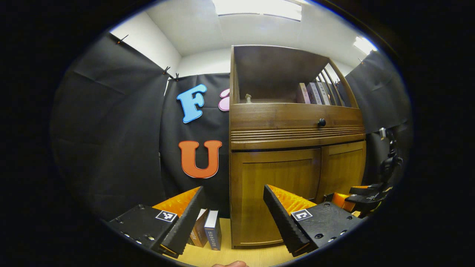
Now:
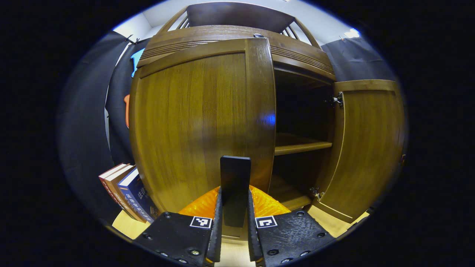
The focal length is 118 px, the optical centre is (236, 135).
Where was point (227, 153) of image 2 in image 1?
hidden
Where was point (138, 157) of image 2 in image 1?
[236, 212]
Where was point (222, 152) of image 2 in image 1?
hidden
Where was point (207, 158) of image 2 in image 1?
hidden
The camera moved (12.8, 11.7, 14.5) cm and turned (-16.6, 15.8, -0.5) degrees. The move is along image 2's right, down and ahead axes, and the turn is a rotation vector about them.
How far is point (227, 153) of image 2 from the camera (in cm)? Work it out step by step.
Match in image 1: hidden, so can't triangulate
Estimated depth ≈ 15.7 cm
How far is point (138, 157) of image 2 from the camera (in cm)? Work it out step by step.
Match in image 1: (236, 212)
Lens distortion: too large to triangulate
Estimated depth ≈ 19.4 cm
